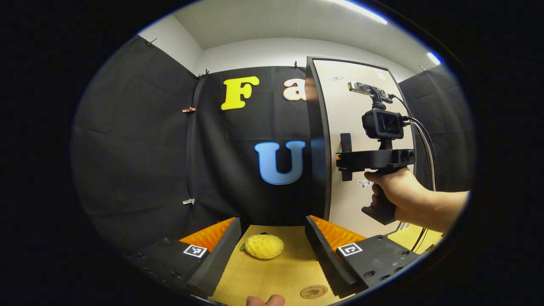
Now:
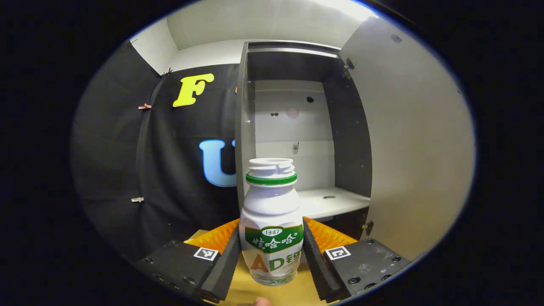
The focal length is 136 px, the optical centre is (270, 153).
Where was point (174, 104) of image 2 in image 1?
[222, 107]
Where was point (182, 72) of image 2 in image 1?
[221, 74]
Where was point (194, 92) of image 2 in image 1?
[242, 95]
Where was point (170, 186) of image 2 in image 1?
[224, 186]
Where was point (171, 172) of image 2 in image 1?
[226, 173]
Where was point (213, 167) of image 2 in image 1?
[269, 167]
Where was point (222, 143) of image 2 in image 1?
[276, 145]
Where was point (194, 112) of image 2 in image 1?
[244, 115]
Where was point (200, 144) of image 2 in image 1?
[256, 147]
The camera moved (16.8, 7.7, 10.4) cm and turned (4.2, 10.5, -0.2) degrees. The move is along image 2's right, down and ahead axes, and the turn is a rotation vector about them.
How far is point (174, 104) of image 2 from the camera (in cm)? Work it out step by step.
In image 1: (222, 107)
Lens distortion: too large to triangulate
Depth: about 73.5 cm
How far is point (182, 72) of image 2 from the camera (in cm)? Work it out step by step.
In image 1: (221, 74)
Lens distortion: too large to triangulate
Depth: about 77.3 cm
